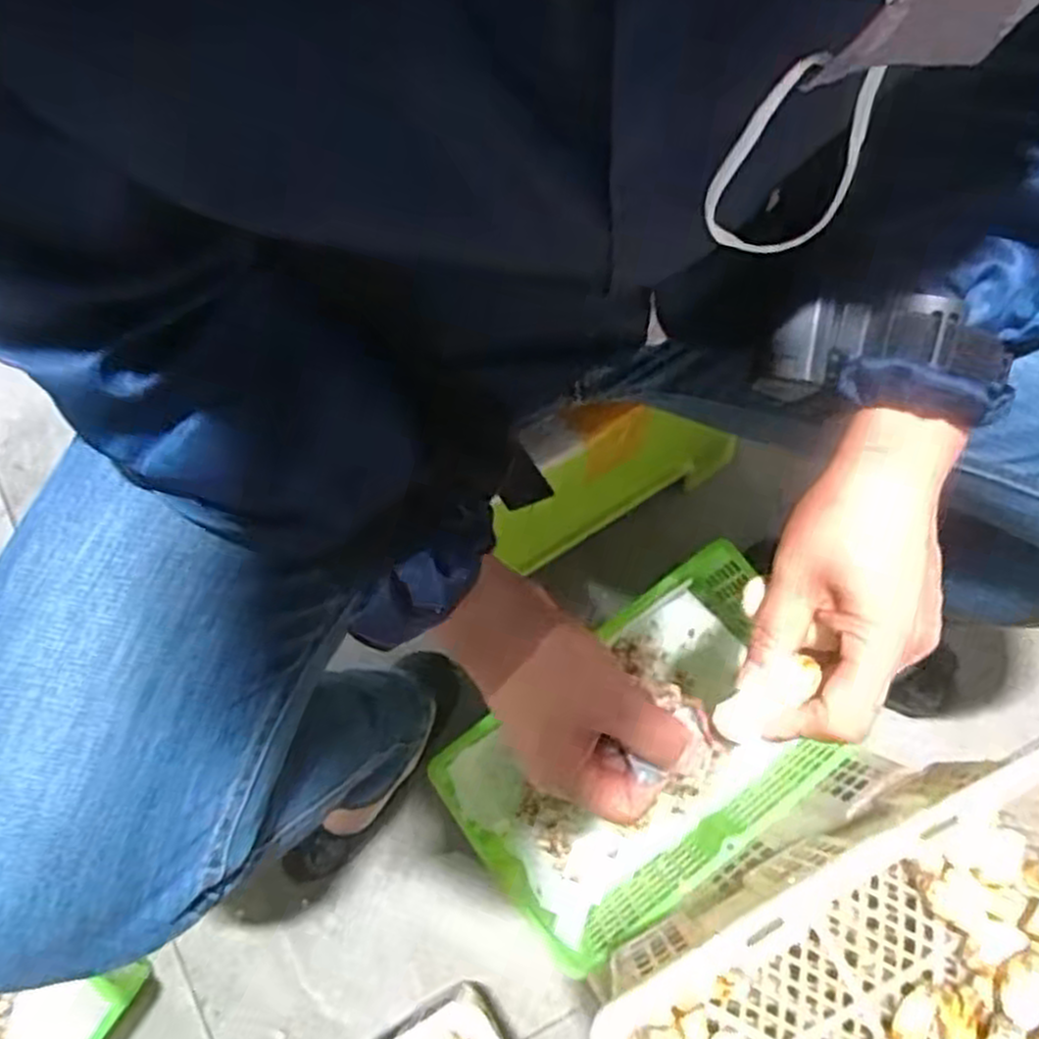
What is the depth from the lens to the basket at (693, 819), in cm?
72.9
